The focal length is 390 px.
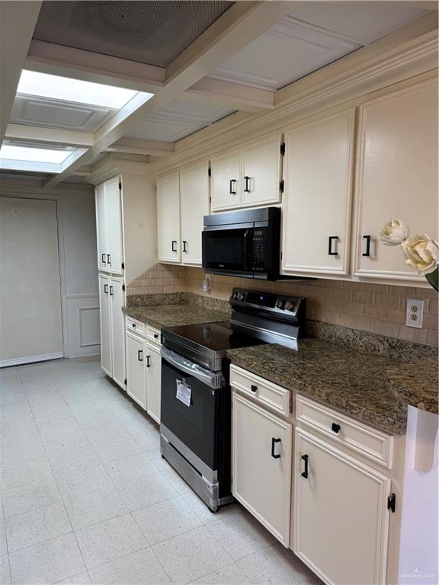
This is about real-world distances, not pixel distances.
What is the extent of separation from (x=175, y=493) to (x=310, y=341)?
1253 millimetres

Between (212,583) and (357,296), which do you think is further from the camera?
(357,296)

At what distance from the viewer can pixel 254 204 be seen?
7.72 ft

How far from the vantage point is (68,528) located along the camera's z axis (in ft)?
6.86

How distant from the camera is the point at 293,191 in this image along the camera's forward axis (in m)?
2.05

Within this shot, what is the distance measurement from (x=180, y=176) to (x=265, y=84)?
139 centimetres

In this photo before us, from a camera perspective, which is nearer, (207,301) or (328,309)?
(328,309)

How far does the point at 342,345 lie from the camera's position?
7.03 ft

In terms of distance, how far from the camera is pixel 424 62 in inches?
54.9

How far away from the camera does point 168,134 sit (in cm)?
283

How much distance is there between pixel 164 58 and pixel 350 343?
1.65 m

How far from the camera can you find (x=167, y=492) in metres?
2.39

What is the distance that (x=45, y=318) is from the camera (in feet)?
16.4

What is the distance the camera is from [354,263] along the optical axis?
173cm

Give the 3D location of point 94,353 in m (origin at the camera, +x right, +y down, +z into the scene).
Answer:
(-1.73, 0.85, 5.34)

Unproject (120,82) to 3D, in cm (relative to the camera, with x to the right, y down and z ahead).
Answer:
(-44, -92, 170)

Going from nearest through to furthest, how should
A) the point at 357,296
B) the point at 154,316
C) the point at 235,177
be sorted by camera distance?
the point at 357,296, the point at 235,177, the point at 154,316

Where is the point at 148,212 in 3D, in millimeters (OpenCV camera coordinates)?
(-666, -752, 3617)

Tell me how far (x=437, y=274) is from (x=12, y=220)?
15.8 feet

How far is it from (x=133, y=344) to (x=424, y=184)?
2.66 meters

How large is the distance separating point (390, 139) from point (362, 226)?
0.36 meters

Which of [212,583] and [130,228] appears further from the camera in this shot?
[130,228]

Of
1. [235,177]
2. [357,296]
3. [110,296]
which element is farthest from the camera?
[110,296]
